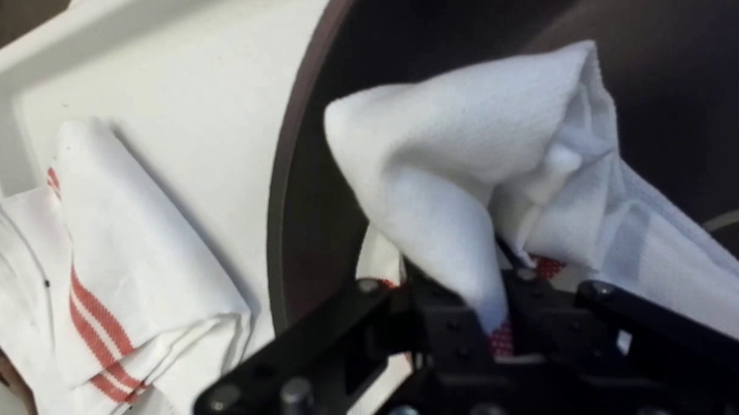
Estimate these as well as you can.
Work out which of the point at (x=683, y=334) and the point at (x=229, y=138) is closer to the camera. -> the point at (x=683, y=334)
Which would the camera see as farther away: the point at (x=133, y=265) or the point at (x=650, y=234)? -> the point at (x=133, y=265)
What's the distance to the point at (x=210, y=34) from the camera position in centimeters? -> ~22.1 cm
